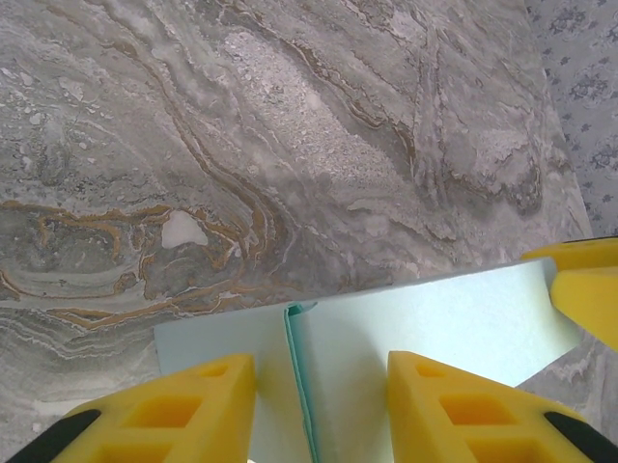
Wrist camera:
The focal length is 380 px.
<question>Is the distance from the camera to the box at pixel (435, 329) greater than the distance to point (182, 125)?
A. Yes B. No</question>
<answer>B. No</answer>
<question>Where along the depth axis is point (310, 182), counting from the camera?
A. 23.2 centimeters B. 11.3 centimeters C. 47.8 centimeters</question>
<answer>A. 23.2 centimeters</answer>
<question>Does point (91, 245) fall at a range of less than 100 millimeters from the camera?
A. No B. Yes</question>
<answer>A. No</answer>
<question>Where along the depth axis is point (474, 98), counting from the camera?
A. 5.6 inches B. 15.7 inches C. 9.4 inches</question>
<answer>B. 15.7 inches</answer>
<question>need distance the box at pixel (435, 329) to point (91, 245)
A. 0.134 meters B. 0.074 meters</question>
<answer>A. 0.134 meters</answer>
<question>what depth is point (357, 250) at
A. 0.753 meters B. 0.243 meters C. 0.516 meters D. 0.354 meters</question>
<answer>B. 0.243 meters</answer>
